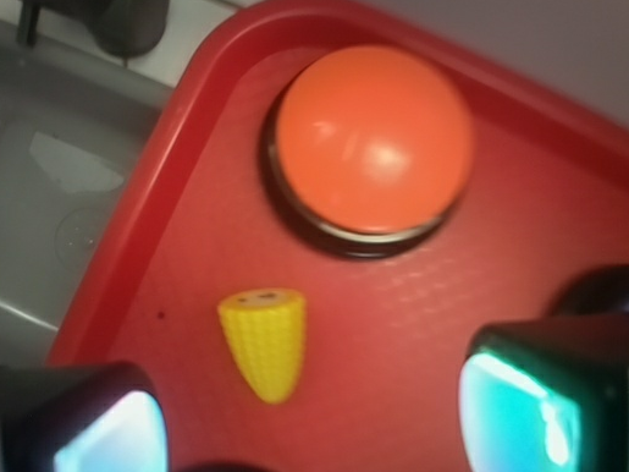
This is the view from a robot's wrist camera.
(1) Which is closer to where the photo was taken from, the spot at (186, 207) or the spot at (43, 135)?
Solution: Closer: the spot at (186, 207)
(2) For this image, determine the depth of the spot at (286, 39).
Solution: That's 17.5 cm.
(3) How far into the scene is the spot at (523, 110), counting from the camera?
Solution: 16.9 cm from the camera.
(4) Is the spot at (148, 94) more than 40 cm from where the picture was taken? Yes or no?
Solution: no
